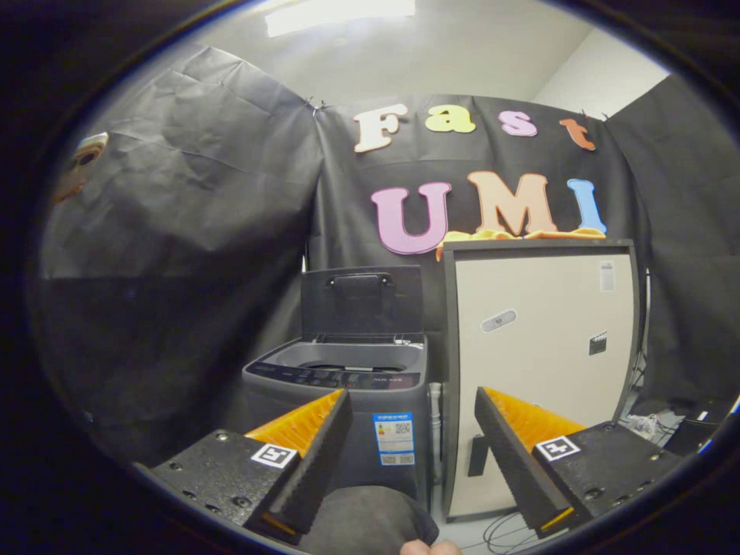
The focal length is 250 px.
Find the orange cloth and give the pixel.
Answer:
(483, 237)

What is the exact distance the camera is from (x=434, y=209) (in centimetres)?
85.0

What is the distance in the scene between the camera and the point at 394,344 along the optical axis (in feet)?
2.052

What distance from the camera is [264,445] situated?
6.8cm

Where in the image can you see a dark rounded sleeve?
(368, 521)

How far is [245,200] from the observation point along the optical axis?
637mm

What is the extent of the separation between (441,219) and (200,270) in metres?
0.766

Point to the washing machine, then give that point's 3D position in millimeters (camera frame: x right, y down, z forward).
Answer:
[360,433], at (-28, 275, 322)

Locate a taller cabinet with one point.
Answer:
(541, 362)

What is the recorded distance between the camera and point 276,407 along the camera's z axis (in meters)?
0.359

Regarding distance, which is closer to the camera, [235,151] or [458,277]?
[458,277]

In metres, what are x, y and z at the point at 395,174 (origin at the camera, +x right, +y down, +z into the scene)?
(0.081, -0.454, 0.897)

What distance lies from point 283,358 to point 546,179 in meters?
1.136

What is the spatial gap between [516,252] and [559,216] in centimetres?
68.1

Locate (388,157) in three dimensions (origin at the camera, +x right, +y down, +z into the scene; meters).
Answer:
(0.055, -0.552, 0.910)

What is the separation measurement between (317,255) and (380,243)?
0.755 ft

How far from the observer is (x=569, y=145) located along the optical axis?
0.754 meters

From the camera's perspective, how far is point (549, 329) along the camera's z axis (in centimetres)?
30.3

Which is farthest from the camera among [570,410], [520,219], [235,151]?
[520,219]

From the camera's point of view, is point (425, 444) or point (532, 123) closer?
point (425, 444)

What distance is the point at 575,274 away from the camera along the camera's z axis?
0.987ft
